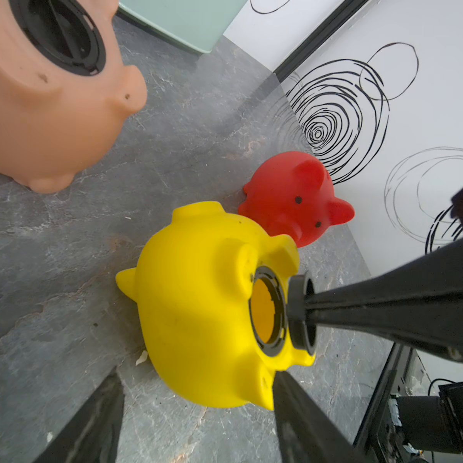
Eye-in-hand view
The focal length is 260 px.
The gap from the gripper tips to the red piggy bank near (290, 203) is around 0.226 metres.
